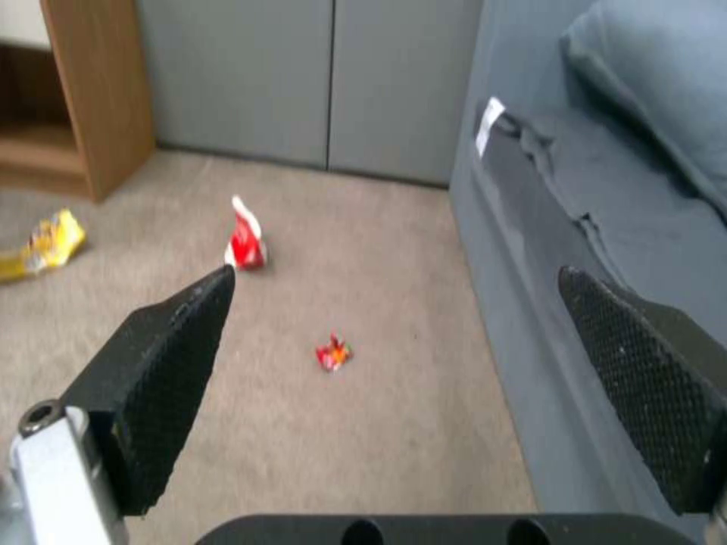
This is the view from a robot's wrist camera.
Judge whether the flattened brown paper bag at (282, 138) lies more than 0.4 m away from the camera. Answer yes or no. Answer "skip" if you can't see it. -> skip
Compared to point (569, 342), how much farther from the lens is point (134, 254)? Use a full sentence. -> The depth of point (134, 254) exceeds that of point (569, 342) by 0.367 m.
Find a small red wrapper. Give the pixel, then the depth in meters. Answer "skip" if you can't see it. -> (332, 353), 0.678 m
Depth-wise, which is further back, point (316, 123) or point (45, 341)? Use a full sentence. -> As for point (316, 123) and point (45, 341), the farther away is point (316, 123).
